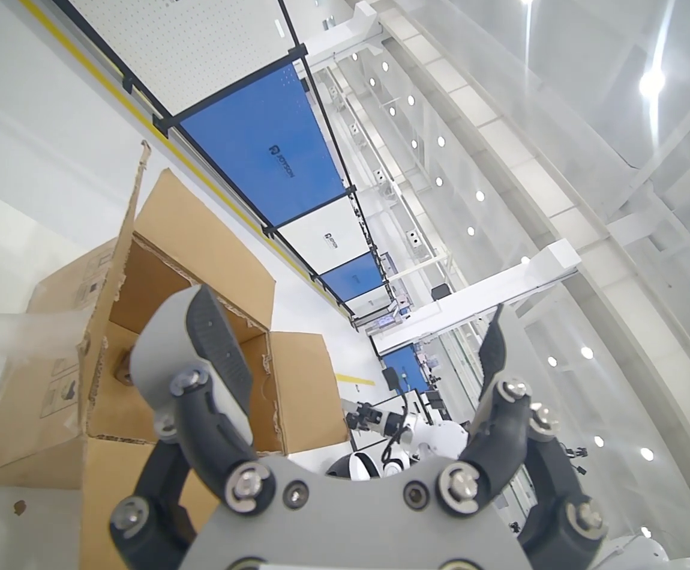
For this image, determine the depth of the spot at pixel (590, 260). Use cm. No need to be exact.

About 677 centimeters.

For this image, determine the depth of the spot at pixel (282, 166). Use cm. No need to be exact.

About 270 centimeters.

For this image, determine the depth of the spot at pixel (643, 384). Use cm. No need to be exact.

About 623 centimeters.

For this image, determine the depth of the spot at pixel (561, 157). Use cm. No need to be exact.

About 757 centimeters.

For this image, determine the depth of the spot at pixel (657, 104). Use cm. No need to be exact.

About 523 centimeters.

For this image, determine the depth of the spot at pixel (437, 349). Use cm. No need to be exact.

About 910 centimeters.

